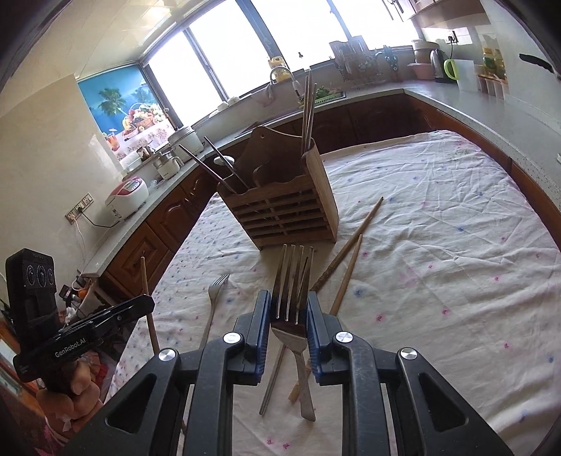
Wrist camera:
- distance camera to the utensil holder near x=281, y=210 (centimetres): 30
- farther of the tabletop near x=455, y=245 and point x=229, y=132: point x=229, y=132
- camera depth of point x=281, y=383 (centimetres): 19
